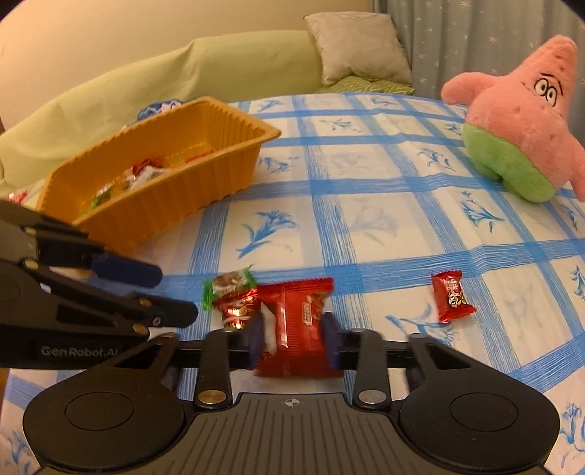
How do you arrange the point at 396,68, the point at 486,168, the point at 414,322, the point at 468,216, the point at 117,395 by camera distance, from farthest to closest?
the point at 396,68 → the point at 486,168 → the point at 468,216 → the point at 414,322 → the point at 117,395

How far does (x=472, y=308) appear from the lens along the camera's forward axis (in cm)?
16.5

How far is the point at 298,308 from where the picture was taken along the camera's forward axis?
0.139m

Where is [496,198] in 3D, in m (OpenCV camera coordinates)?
(0.248, -0.066, 0.259)

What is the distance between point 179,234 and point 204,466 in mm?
237

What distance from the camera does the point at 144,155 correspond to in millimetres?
334

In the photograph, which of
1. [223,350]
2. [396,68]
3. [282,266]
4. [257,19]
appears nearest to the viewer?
[223,350]

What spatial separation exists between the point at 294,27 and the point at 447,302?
1.532m

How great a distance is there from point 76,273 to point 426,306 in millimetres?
322

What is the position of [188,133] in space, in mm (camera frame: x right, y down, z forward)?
(-154, -177, 357)

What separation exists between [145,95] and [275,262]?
1.387 meters

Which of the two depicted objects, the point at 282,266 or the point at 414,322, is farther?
the point at 282,266

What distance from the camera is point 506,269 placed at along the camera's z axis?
0.193 m

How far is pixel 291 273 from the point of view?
0.210 metres

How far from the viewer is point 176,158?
0.352 metres

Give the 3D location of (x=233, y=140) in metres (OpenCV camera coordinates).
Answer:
(-0.070, -0.134, 0.301)

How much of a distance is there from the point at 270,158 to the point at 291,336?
0.260 meters

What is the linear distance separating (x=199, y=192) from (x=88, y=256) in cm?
13.1

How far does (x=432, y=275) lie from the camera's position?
0.598 feet

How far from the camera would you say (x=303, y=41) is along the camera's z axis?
3.280 ft

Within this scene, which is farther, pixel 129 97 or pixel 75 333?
pixel 129 97

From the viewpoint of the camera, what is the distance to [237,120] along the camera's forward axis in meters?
0.282

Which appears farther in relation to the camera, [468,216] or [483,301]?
[468,216]
